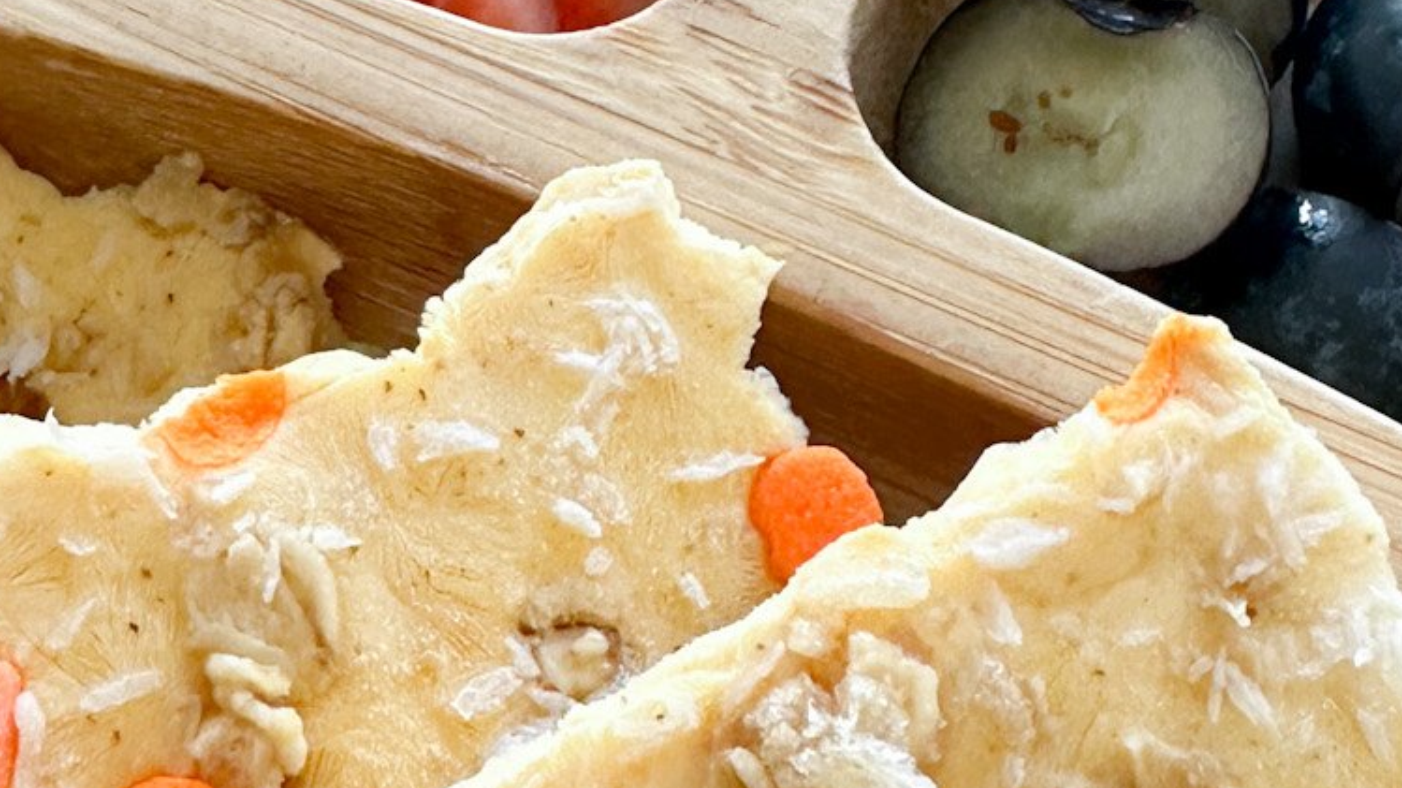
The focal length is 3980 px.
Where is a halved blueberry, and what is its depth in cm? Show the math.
Pixel: (1088, 122)
Edge pixels: (905, 92), (1264, 152)
Apparent size = √((1264 - 905)² + (152 - 92)²) = 364 px
Physical size ≈ 1.8 cm
Distance from the camera = focal length · physical size / apparent size = 3980 · 1.8 / 364 = 19.7 cm
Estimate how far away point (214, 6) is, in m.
0.195
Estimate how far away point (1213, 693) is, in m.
0.171
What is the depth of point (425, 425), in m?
0.179
